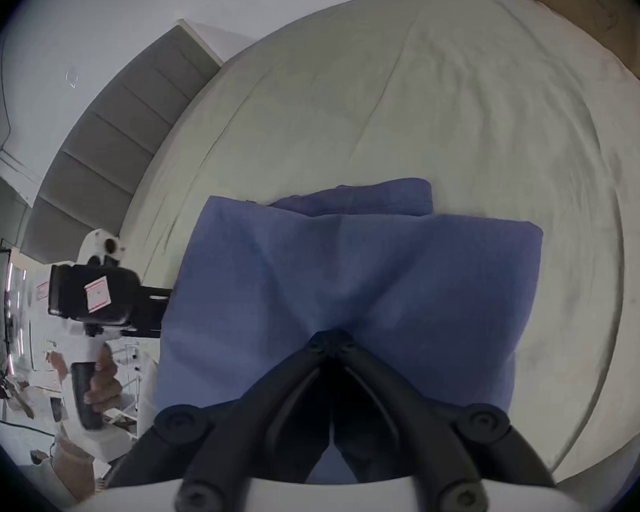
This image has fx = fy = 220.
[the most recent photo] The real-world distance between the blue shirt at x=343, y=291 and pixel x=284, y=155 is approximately 152 mm.
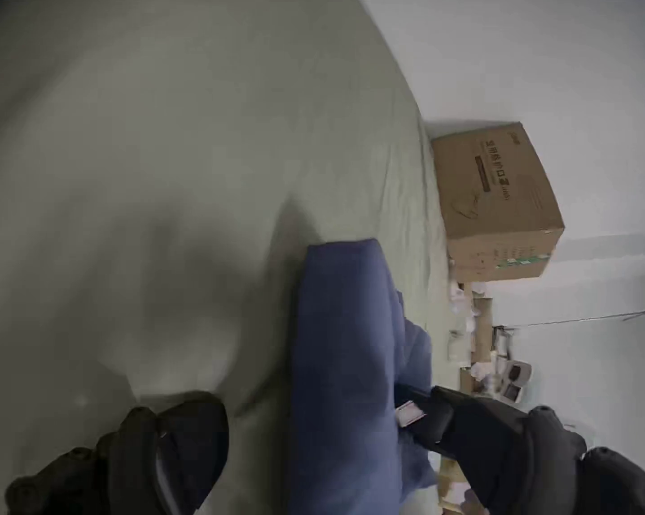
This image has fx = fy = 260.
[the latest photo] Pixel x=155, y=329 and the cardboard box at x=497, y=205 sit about 1084 mm from each other.
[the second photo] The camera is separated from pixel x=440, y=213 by 859 mm.
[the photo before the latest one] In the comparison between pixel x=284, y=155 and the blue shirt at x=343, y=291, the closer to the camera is the blue shirt at x=343, y=291.
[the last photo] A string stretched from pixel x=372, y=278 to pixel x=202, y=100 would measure 115 mm.
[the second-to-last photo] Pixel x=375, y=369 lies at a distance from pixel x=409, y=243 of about 68 mm.
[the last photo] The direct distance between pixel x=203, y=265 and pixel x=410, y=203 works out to 387 mm.
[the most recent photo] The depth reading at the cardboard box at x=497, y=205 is 835 mm.
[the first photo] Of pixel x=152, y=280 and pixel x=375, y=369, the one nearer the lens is pixel x=375, y=369.
